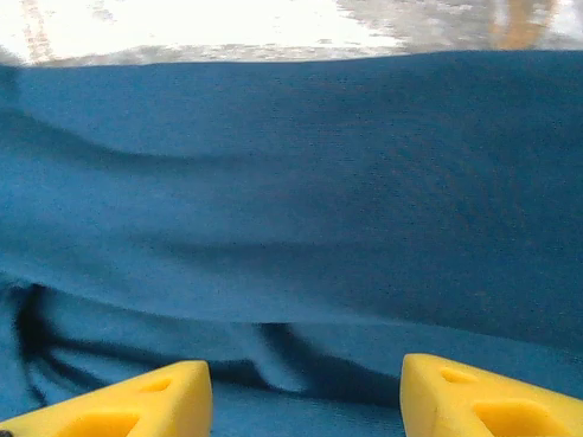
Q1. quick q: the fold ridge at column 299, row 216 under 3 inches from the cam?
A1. no

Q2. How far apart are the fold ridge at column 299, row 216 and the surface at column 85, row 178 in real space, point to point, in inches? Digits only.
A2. 2.9

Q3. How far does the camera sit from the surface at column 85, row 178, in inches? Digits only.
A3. 6.2

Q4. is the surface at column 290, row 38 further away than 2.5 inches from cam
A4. yes

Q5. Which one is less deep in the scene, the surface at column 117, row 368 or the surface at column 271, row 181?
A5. surface at column 271, row 181

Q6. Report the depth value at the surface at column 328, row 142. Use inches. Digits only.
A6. 5.5

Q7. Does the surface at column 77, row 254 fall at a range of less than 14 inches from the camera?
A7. yes

